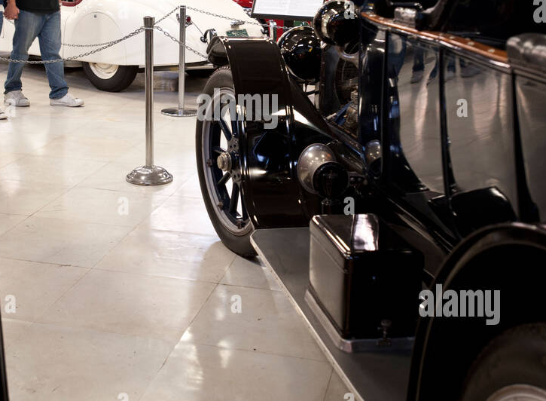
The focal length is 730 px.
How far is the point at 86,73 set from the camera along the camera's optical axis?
781cm

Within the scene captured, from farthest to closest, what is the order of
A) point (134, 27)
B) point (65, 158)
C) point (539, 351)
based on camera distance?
point (134, 27) → point (65, 158) → point (539, 351)

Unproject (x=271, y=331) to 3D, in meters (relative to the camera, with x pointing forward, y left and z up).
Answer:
(3.09, 0.01, -0.54)

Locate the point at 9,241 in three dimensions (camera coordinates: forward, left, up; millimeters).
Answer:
(3828, 1387, -216)

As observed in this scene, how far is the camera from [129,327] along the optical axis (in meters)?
3.06

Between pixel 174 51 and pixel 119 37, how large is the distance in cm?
56

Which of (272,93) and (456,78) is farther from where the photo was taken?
(272,93)

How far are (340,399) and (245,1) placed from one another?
288 inches

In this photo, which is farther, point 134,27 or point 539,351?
point 134,27

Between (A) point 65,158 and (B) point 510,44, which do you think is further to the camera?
(A) point 65,158

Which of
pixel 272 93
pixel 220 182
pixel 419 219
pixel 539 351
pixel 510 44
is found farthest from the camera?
pixel 220 182

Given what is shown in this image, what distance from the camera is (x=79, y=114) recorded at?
260 inches

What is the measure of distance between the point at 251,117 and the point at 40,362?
1399 mm

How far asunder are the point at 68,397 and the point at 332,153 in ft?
4.41

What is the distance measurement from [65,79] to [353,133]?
4.95 meters

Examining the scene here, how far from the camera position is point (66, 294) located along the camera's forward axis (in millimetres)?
3302

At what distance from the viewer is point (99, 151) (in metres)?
5.53

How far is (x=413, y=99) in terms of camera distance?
241 cm

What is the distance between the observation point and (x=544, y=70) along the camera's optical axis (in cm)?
147

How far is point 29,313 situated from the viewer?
3.11 meters

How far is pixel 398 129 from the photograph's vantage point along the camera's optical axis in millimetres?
2568

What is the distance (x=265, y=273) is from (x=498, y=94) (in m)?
2.00

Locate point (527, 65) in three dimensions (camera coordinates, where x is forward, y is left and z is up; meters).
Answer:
(1.59, -0.55, 0.29)
